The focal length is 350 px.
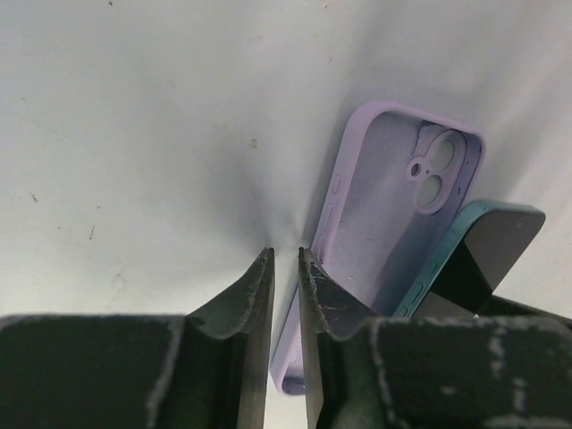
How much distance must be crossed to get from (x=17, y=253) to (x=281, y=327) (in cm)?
11.2

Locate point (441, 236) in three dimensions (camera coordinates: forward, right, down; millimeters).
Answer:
(184, 82, 13)

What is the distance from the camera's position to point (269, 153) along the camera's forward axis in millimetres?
133

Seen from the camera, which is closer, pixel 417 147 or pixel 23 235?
pixel 23 235

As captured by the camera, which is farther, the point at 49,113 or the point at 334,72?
the point at 334,72

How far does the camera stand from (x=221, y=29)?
4.33 inches

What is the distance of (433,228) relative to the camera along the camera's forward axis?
0.589ft

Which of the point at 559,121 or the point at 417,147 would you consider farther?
the point at 559,121

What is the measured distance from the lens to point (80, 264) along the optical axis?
0.400ft

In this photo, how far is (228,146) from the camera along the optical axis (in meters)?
0.126

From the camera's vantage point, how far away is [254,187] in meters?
0.137

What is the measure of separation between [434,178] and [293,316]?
0.314 feet

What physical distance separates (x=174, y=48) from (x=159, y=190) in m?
0.047

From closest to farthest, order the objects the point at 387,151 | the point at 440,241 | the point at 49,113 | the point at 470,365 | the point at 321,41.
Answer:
the point at 470,365, the point at 49,113, the point at 321,41, the point at 387,151, the point at 440,241

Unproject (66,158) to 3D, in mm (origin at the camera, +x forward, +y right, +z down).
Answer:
(108, -68, -16)

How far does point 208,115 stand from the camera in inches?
4.68

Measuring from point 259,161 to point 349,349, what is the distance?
0.326ft

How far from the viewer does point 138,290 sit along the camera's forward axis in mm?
135

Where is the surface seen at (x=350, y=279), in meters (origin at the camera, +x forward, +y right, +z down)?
(0.173, 0.031, 0.033)

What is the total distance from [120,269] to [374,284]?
120mm

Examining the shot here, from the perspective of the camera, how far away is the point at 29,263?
115mm

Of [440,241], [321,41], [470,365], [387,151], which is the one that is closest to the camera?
[470,365]
